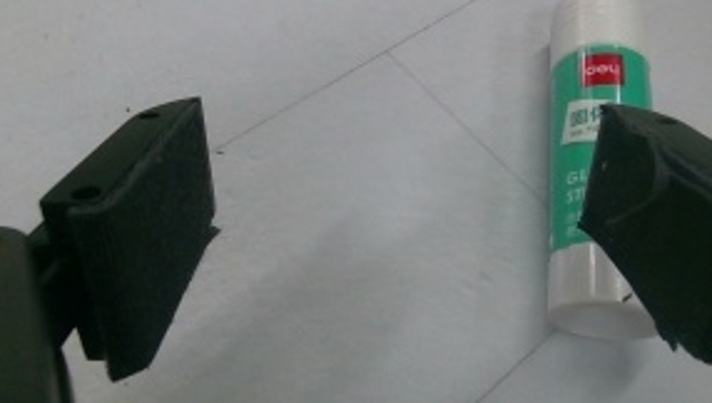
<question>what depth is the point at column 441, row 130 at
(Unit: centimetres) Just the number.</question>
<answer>15.6</answer>
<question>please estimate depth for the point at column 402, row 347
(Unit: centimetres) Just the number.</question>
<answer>12.7</answer>
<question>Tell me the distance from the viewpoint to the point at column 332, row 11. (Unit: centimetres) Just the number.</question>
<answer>17.7</answer>
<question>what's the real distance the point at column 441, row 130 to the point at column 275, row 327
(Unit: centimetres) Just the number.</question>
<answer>7.2</answer>
